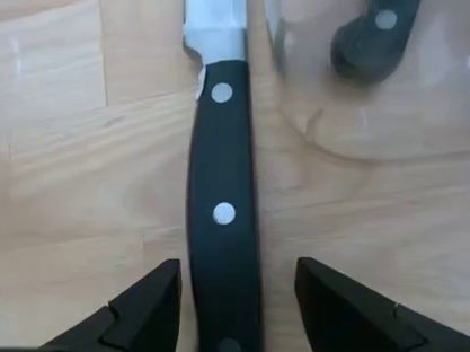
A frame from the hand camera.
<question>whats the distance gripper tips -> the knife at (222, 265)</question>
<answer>10 millimetres</answer>
